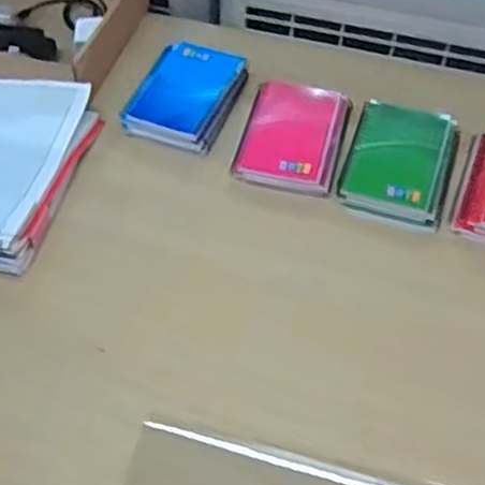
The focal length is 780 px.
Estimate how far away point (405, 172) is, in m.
0.758
